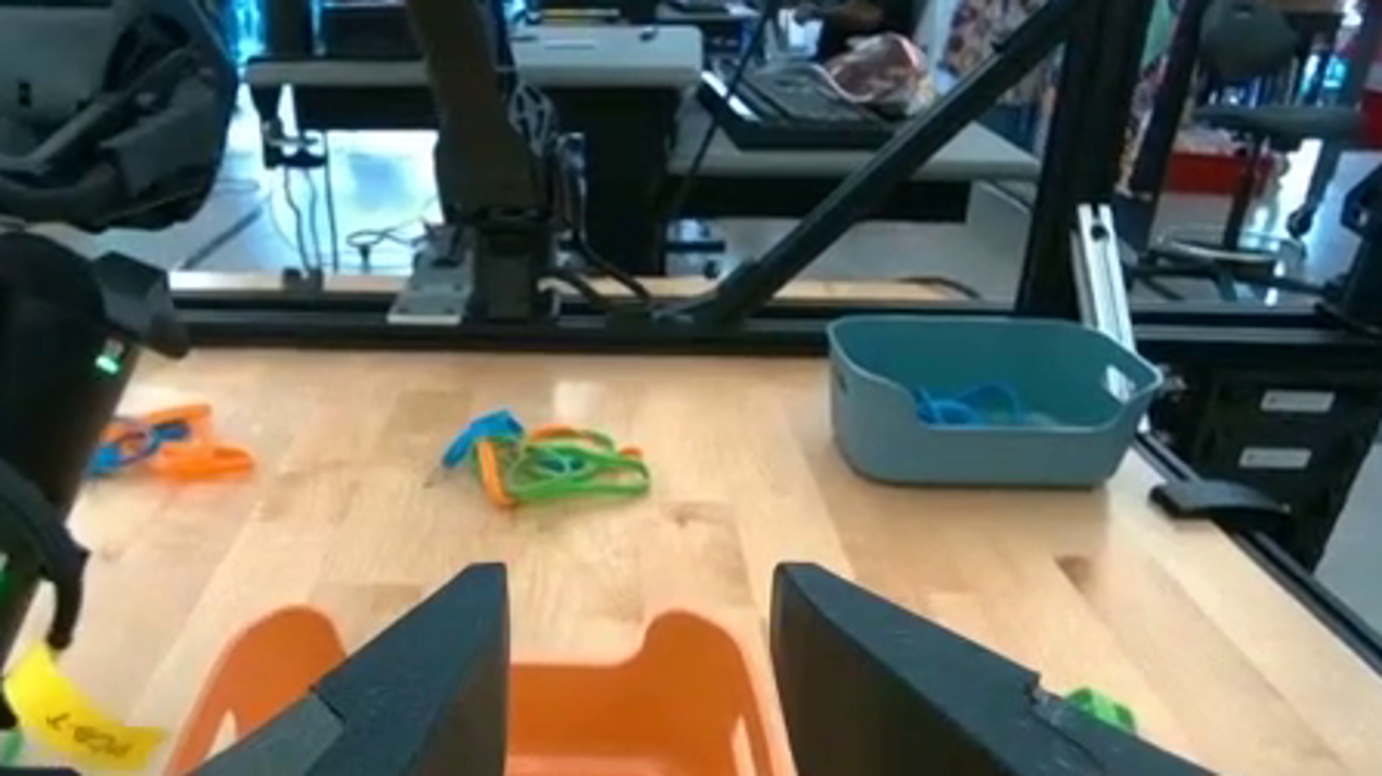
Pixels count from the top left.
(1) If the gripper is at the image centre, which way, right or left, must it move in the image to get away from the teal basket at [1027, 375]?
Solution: Left
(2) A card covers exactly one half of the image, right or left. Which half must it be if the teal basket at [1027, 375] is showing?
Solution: Left
